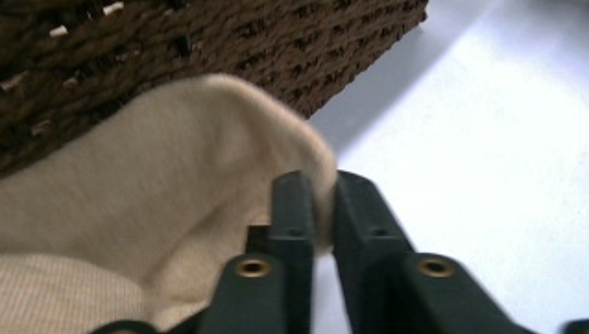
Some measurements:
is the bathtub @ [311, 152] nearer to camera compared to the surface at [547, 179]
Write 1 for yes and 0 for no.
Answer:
bathtub not found
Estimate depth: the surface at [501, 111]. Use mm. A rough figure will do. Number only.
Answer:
210
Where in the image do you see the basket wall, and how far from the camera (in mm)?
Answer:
[165, 37], 98 millimeters
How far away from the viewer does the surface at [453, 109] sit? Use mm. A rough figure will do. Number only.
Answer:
207
